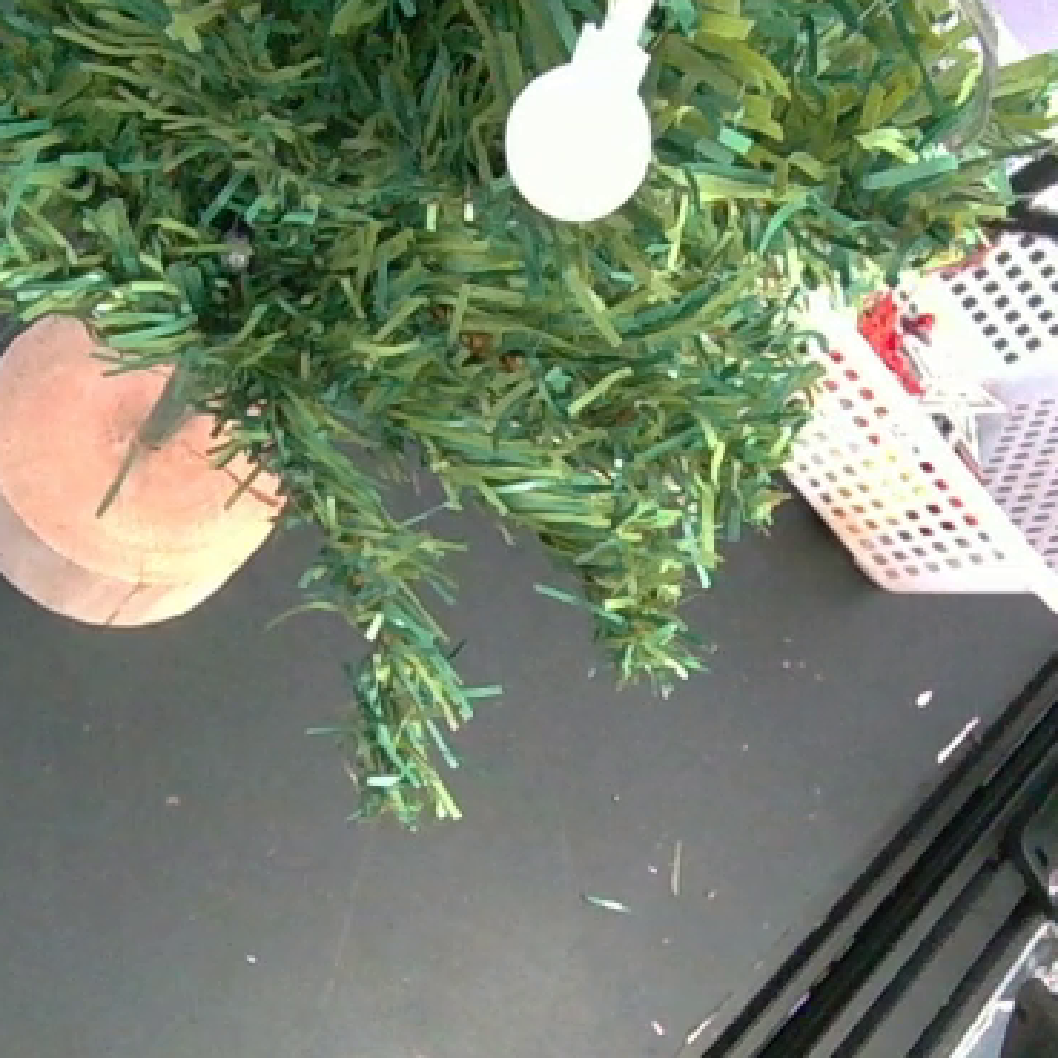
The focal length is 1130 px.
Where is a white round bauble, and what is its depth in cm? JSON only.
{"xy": [580, 141], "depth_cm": 11.8}
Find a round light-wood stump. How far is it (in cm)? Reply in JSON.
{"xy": [113, 523], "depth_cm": 33.5}
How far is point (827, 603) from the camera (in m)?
0.553
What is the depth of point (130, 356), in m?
0.229
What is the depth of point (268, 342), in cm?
22.9
